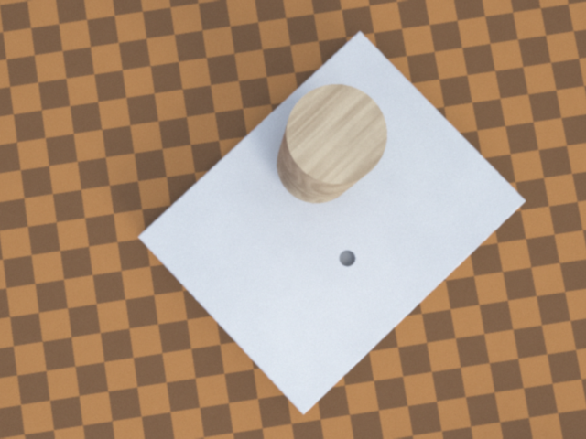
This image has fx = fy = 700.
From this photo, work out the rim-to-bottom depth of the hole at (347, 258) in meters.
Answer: Approx. 0.01 meters
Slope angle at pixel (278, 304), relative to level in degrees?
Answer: Approx. 0°
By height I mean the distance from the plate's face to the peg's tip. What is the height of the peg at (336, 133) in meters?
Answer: Approx. 0.06 meters
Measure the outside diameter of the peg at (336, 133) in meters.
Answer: Approx. 0.03 meters
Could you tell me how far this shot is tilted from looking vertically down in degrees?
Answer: Approx. 6°
